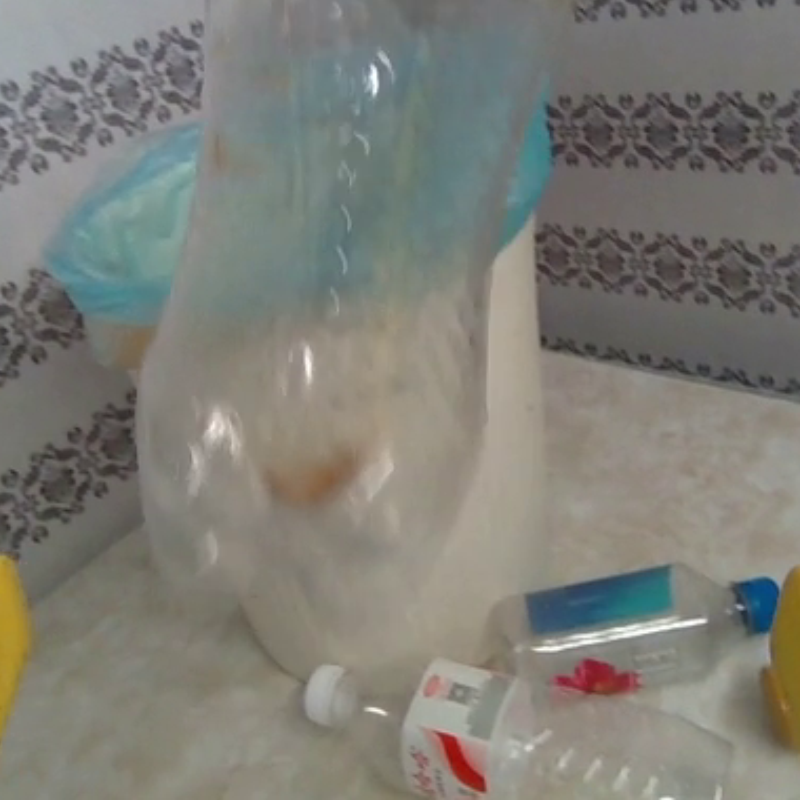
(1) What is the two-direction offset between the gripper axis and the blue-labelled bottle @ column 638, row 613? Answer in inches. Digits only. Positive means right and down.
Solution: (+5.4, +11.5)
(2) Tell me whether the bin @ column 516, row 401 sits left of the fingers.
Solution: No
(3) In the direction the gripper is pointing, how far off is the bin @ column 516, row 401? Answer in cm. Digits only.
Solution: 31.7
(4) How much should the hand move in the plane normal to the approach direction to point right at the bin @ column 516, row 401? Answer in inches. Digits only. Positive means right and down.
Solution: (+2.6, +7.0)
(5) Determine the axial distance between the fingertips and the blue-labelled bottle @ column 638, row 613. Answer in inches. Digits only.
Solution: 10.8
